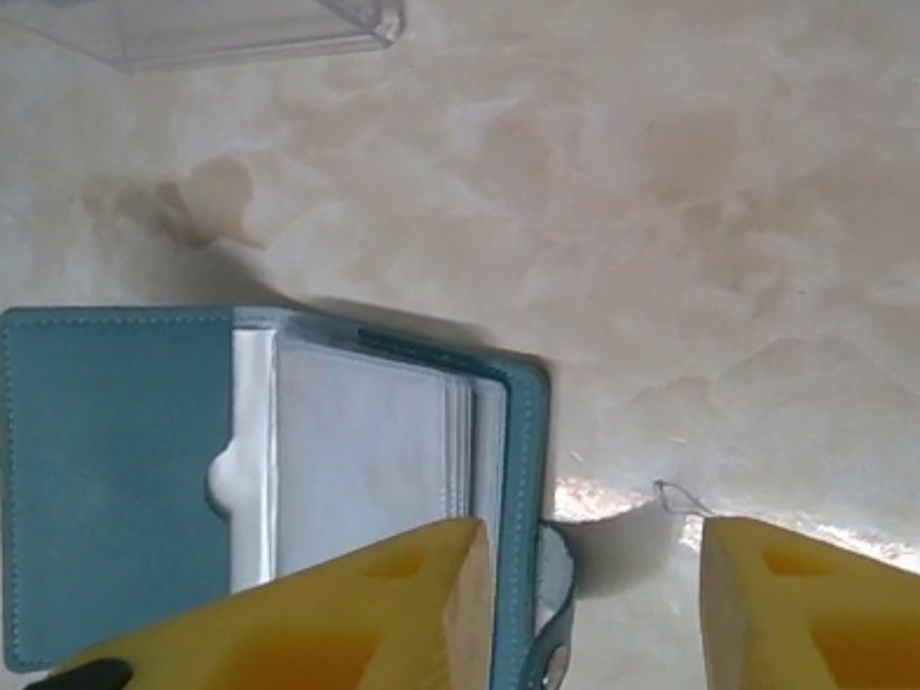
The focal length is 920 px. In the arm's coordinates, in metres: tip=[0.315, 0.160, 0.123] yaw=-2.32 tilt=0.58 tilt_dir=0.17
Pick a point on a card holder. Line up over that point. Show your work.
Card holder: pixel (197, 454)
Where the gripper would land: (841, 326)
Gap right in the image ≈ -0.175 m
Gap up in the image ≈ -0.051 m
Image right, in the arm's axes = (cos(yaw), sin(yaw)) = (cos(-2.32), sin(-2.32)) = (-0.681, -0.732)
Image up, in the arm's axes = (-sin(yaw), cos(yaw)) = (0.732, -0.681)
Move = gap right · image right + gap up · image up = -0.175 · (-0.681, -0.732) + (-0.051) · (0.732, -0.681) = (0.082, 0.163) m
New position = tip + move = (0.315, 0.160) + (0.082, 0.163) = (0.397, 0.323) m
Distance to move = √(0.082² + 0.163²) = 0.182 m
Already lined up (within 0.02 m)? 0.182 ≥ 0.02, so no
